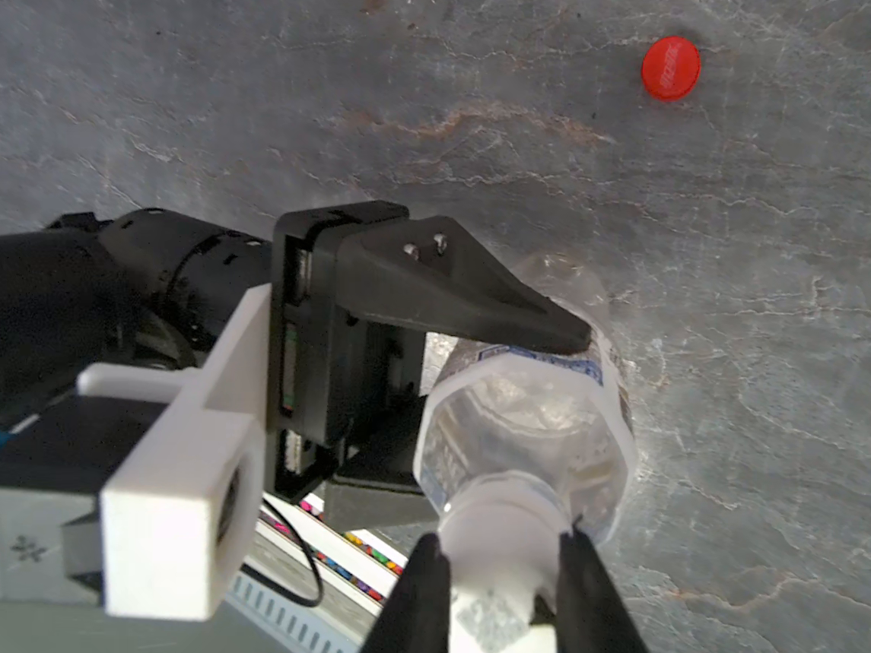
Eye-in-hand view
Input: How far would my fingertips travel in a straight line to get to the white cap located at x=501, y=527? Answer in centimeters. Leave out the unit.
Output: 0.7
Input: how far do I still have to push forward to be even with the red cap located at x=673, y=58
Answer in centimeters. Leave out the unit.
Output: 21.9
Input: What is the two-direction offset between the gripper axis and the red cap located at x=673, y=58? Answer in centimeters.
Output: 8.7 to the right; 6.4 up
